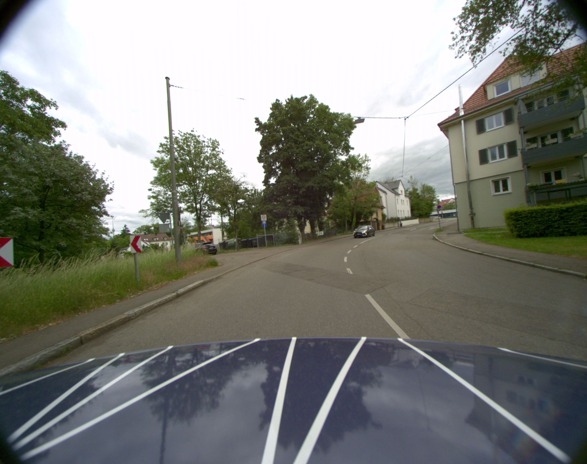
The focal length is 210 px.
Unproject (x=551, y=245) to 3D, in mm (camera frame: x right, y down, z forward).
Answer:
(11993, 521, 9643)

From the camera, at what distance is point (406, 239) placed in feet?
66.6

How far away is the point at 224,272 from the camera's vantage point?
8.46m

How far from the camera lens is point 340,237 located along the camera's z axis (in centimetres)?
2784

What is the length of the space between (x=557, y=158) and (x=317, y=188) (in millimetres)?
17875

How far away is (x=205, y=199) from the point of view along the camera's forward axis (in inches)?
1263

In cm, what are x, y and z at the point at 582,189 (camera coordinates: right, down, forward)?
(1723, -267, 1234)

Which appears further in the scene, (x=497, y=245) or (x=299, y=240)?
(x=299, y=240)

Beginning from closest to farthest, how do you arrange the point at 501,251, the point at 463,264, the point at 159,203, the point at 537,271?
the point at 537,271 < the point at 463,264 < the point at 501,251 < the point at 159,203

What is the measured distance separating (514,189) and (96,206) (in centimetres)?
3031

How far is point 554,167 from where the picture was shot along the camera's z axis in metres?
16.4

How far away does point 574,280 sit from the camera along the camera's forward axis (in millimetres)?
5475

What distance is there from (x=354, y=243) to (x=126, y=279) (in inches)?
658

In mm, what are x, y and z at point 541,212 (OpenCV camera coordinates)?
(13028, -1157, 10888)

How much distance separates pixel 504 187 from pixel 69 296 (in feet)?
101

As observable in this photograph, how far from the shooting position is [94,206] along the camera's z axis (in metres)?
10.4

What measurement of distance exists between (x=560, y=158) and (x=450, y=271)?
17.5m

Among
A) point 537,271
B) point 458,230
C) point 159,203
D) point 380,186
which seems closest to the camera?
point 537,271

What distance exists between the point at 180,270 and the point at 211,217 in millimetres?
24491

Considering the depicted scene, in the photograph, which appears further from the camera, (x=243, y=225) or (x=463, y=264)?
(x=243, y=225)

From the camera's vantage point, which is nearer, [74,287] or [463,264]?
[74,287]

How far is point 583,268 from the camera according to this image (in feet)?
20.5

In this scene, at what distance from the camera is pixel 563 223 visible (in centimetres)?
1036
